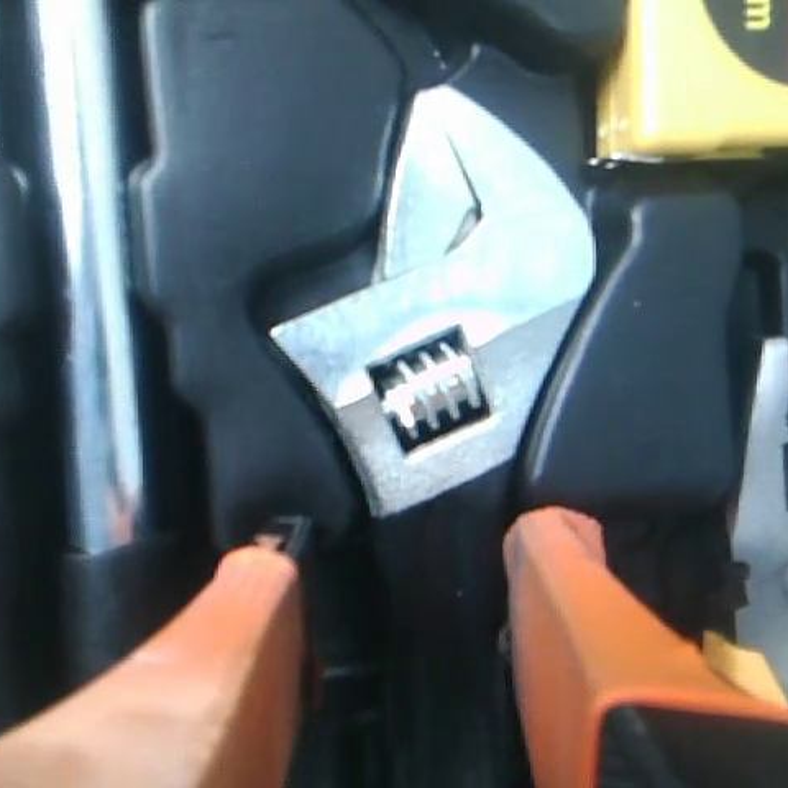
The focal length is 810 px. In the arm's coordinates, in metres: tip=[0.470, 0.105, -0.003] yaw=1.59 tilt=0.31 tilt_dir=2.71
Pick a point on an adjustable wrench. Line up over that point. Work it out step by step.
Adjustable wrench: pixel (439, 378)
Where the gripper would land: (417, 574)
Offset right in the picture ≈ 0.003 m
Offset up in the picture ≈ 0.030 m
Picture right, in the arm's axes = (cos(yaw), sin(yaw)) = (cos(1.59), sin(1.59)) = (-0.019, 1.000)
Picture up, in the arm's axes = (-sin(yaw), cos(yaw)) = (-1.000, -0.019)
Move = offset right × picture right + offset up × picture up = 0.003 × (-0.019, 1.000) + 0.030 × (-1.000, -0.019) = (-0.030, 0.002) m
New position = tip + move = (0.470, 0.105) + (-0.030, 0.002) = (0.440, 0.107) m
Distance to move = √((-0.030)² + 0.002²) = 0.030 m
Already lined up (within 0.02 m)? 0.030 ≥ 0.02, so no
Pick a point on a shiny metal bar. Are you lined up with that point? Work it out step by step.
Shiny metal bar: pixel (79, 281)
Where the gripper would land: (417, 574)
Offset right in the picture ≈ -0.045 m
Offset up in the picture ≈ 0.042 m
Picture right, in the arm's axes = (cos(yaw), sin(yaw)) = (cos(1.59), sin(1.59)) = (-0.019, 1.000)
Picture up, in the arm's axes = (-sin(yaw), cos(yaw)) = (-1.000, -0.019)
Move = offset right × picture right + offset up × picture up = -0.045 × (-0.019, 1.000) + 0.042 × (-1.000, -0.019) = (-0.041, -0.046) m
New position = tip + move = (0.470, 0.105) + (-0.041, -0.046) = (0.429, 0.059) m
Distance to move = √((-0.041)² + (-0.046)²) = 0.062 m
Lined up (within 0.02 m)? 0.062 ≥ 0.02, so no
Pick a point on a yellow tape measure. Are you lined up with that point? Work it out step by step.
Yellow tape measure: pixel (769, 66)
Where the gripper would land: (417, 574)
Offset right in the picture ≈ 0.046 m
Offset up in the picture ≈ 0.074 m
Picture right, in the arm's axes = (cos(yaw), sin(yaw)) = (cos(1.59), sin(1.59)) = (-0.019, 1.000)
Picture up, in the arm's axes = (-sin(yaw), cos(yaw)) = (-1.000, -0.019)
Move = offset right × picture right + offset up × picture up = 0.046 × (-0.019, 1.000) + 0.074 × (-1.000, -0.019) = (-0.075, 0.045) m
New position = tip + move = (0.470, 0.105) + (-0.075, 0.045) = (0.395, 0.150) m
Distance to move = √((-0.075)² + 0.045²) = 0.087 m
Lined up (within 0.02 m)? 0.087 ≥ 0.02, so no
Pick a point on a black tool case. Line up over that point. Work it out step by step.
Black tool case: pixel (227, 197)
Where the gripper would land: (417, 574)
Offset right in the picture ≈ -0.027 m
Offset up in the picture ≈ 0.054 m
Picture right, in the arm's axes = (cos(yaw), sin(yaw)) = (cos(1.59), sin(1.59)) = (-0.019, 1.000)
Picture up, in the arm's axes = (-sin(yaw), cos(yaw)) = (-1.000, -0.019)
Move = offset right × picture right + offset up × picture up = -0.027 × (-0.019, 1.000) + 0.054 × (-1.000, -0.019) = (-0.053, -0.028) m
New position = tip + move = (0.470, 0.105) + (-0.053, -0.028) = (0.417, 0.077) m
Distance to move = √((-0.053)² + (-0.028)²) = 0.060 m
Already lined up (within 0.02 m)? 0.060 ≥ 0.02, so no
